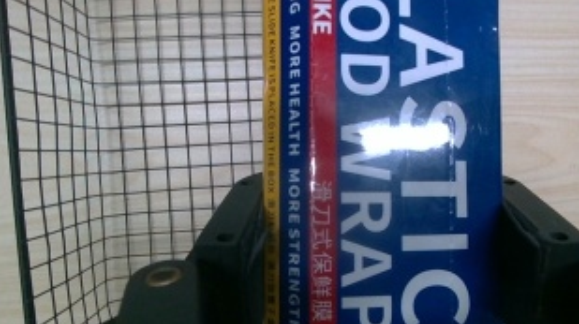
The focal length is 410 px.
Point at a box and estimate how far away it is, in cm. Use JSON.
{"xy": [383, 98], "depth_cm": 8.1}
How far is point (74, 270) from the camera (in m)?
0.245
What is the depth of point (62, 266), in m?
0.244
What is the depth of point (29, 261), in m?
0.176
